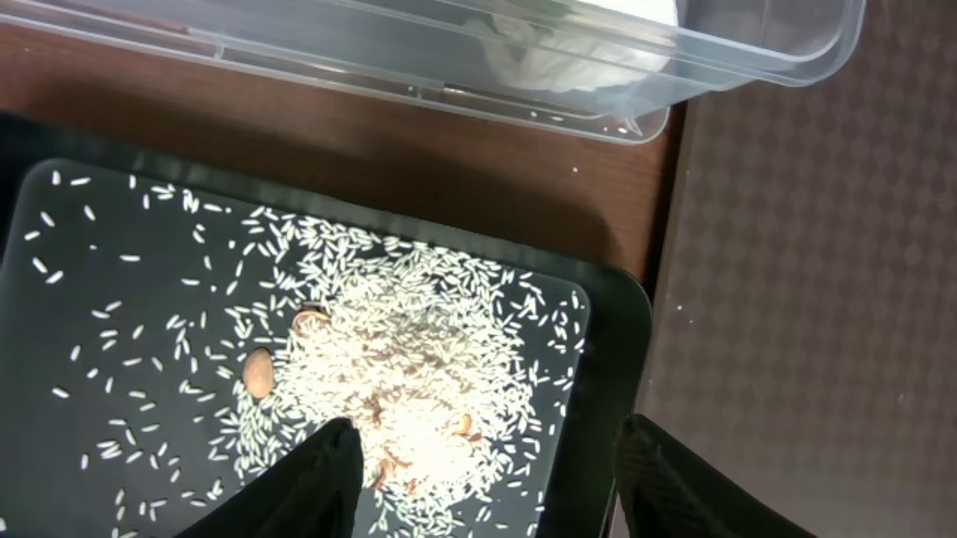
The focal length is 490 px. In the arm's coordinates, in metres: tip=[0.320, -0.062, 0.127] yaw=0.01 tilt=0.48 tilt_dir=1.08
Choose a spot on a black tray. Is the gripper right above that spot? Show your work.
Black tray: at (32, 142)
Spot straight below the gripper: (411, 334)
Gap right in the picture ≈ -0.139 m
Gap up in the picture ≈ 0.075 m
Picture right, in the arm's axes = (cos(yaw), sin(yaw)) = (cos(0.01), sin(0.01)) = (1.000, 0.010)
Picture up, in the arm's axes = (-sin(yaw), cos(yaw)) = (-0.010, 1.000)
Move = gap right × picture right + gap up × picture up = -0.139 × (1.000, 0.010) + 0.075 × (-0.010, 1.000) = (-0.140, 0.074) m
Target = tip + move = (0.320, -0.062) + (-0.140, 0.074) = (0.180, 0.012) m
Distance to move = √((-0.140)² + 0.074²) = 0.158 m
Lined up (within 0.02 m)? 0.158 ≥ 0.02, so no
